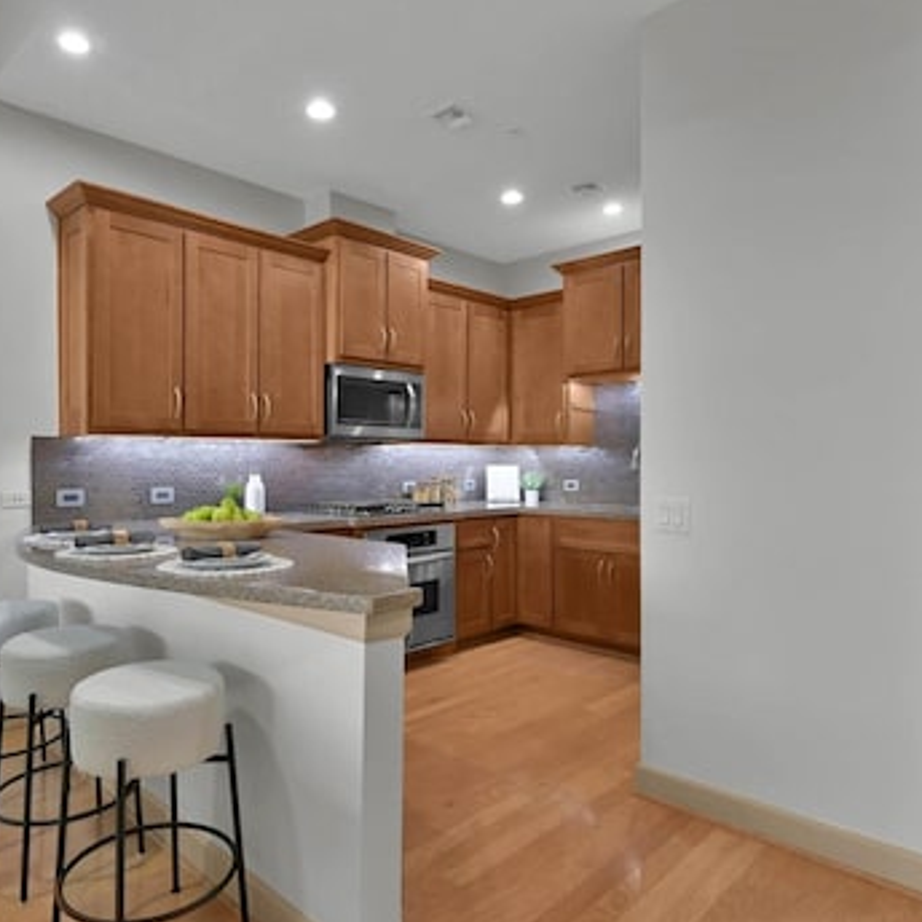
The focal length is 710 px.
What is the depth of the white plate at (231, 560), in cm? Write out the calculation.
Endpoints: (180, 563), (272, 559)
Physical span ≈ 26.9 cm
Apparent span = sqrt((272 - 180)^2 + (563 - 559)^2) = 92 px
Depth = focal length * physical span / apparent span = 710 * 26.9 / 92 = 207.6 cm
